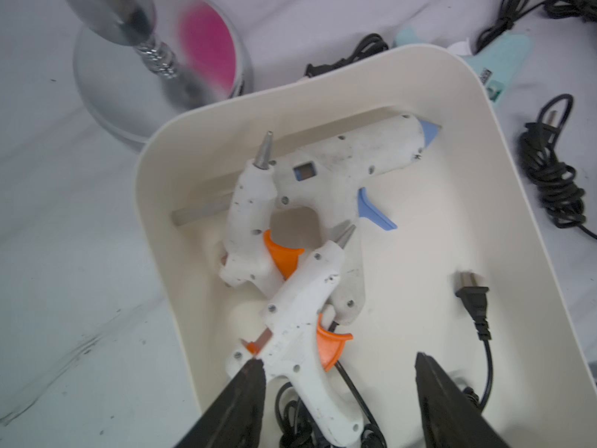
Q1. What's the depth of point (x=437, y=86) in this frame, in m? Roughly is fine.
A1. 0.20 m

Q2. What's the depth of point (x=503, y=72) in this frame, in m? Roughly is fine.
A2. 0.21 m

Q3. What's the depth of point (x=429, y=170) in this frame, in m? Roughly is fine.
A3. 0.24 m

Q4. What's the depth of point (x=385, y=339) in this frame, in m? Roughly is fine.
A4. 0.23 m

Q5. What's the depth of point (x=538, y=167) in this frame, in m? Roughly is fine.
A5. 0.22 m

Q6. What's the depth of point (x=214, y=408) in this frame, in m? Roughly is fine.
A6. 0.07 m

